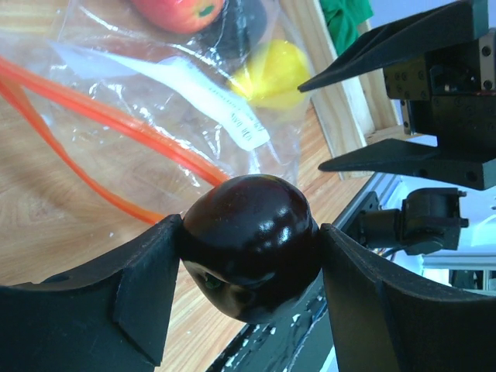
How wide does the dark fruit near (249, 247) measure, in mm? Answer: approx. 55 millimetres
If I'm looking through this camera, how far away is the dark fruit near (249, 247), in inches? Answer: approx. 4.3 inches
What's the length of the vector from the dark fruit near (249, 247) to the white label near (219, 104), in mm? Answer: approx. 107 millimetres
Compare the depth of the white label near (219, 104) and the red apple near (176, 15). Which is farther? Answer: the red apple
